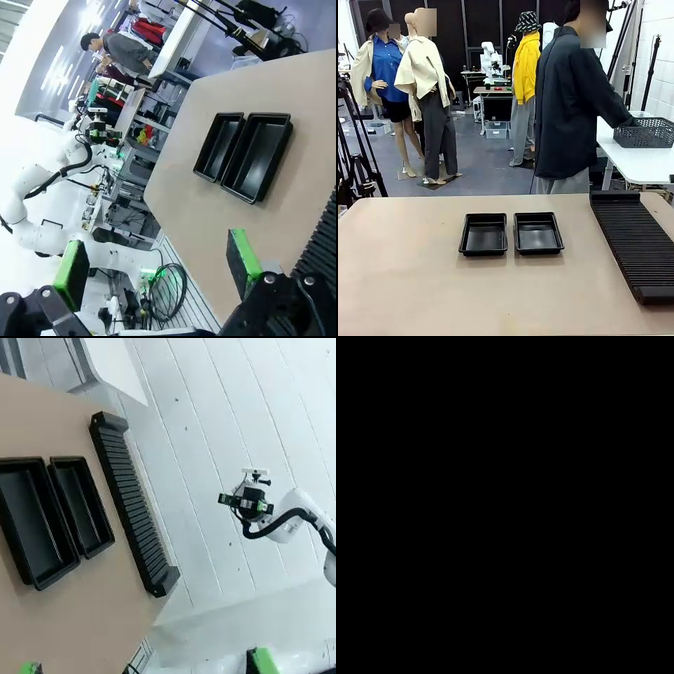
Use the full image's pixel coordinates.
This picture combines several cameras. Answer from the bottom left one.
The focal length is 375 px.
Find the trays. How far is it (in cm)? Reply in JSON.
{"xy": [31, 522], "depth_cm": 54.6}
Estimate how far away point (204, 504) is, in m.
2.060
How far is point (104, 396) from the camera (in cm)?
205.4
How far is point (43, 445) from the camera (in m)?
0.645
